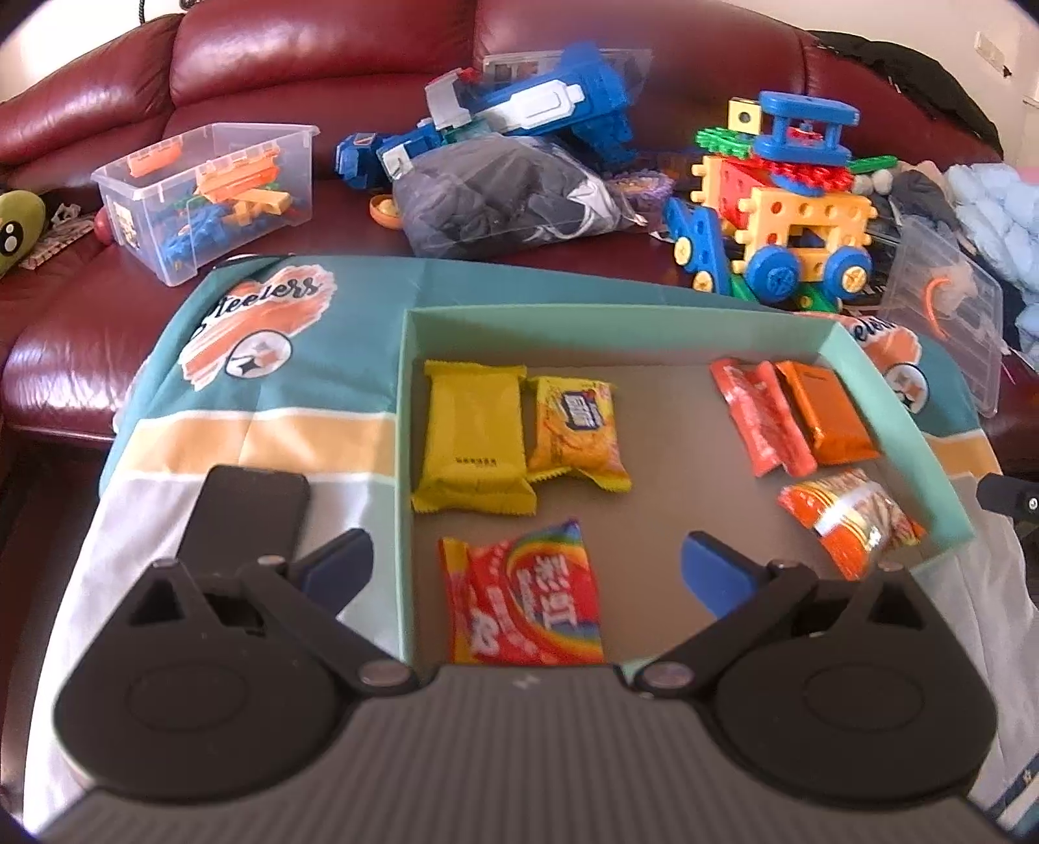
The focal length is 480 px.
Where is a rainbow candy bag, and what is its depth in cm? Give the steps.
Location: (526, 604)
Endpoints: (450, 610), (598, 590)
Span in pixels = √((598 − 450)² + (610 − 590)²) = 149 px
Actual span ≈ 7.2 cm
Distance = focal length × actual span ÷ span in pixels = 480 × 7.2 ÷ 149 = 23.2 cm
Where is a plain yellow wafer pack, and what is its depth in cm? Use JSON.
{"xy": [473, 442], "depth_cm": 28.4}
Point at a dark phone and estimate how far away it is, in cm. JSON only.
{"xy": [250, 519], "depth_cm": 25.0}
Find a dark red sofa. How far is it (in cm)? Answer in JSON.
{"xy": [312, 58], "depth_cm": 69.2}
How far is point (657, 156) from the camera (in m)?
0.74
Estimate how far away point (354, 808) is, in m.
0.04
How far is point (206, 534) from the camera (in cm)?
23.9
